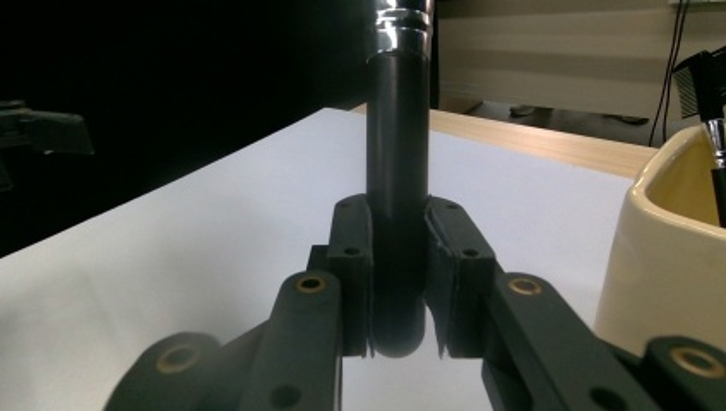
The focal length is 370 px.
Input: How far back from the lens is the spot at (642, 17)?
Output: That's 1087 mm.
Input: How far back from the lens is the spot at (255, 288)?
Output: That's 289 mm.
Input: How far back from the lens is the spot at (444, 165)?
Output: That's 388 mm.
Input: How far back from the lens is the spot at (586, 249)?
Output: That's 257 mm.
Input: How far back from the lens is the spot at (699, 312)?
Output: That's 123 mm.
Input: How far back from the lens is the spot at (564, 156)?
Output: That's 391 mm.
